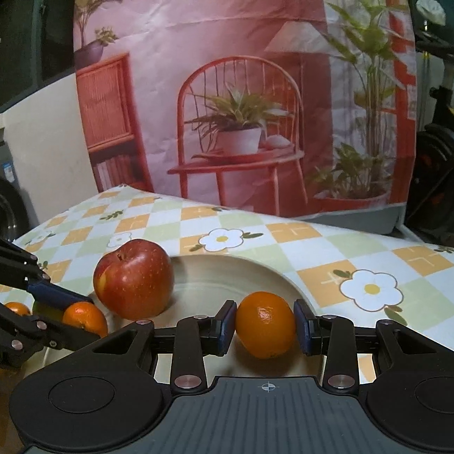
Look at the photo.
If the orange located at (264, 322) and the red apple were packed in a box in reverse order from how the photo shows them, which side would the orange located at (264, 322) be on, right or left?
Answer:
left
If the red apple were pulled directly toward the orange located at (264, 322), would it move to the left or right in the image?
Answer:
right
